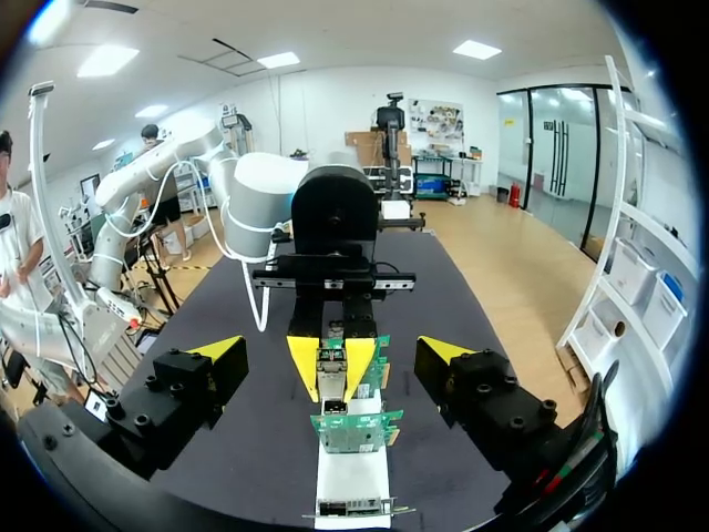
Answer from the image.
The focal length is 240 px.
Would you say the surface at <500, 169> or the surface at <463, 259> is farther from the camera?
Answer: The surface at <500, 169>.
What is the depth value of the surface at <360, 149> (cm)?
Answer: About 329 cm.
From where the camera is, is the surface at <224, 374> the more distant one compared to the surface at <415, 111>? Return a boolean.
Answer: False
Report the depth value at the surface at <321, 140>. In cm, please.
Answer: About 355 cm.
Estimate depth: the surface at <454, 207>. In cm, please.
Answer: About 321 cm.
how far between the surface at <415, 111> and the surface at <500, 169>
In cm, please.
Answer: About 204 cm.
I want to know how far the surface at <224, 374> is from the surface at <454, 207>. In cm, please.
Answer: About 370 cm.
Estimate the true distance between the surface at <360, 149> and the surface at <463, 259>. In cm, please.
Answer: About 231 cm.
